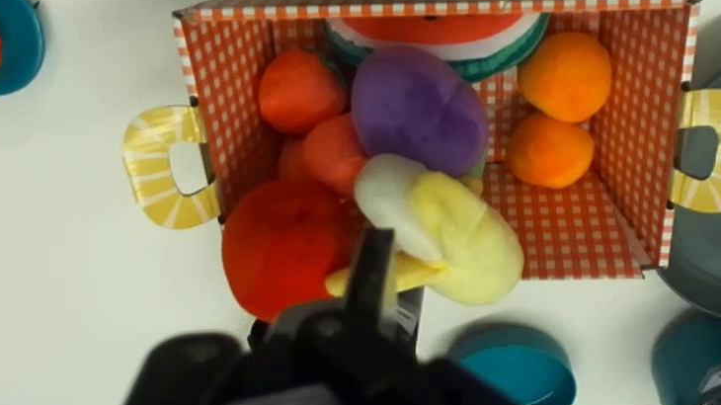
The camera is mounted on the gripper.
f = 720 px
the purple plum toy at (419,111)-the teal pan at (519,371) closer to camera	the purple plum toy
distant one of the teal pot at (706,366), the pale yellow toy at (469,244)	the teal pot
the purple plum toy at (419,111) est. width	75 mm
grip width for the smaller red toy at (299,92)	50 mm
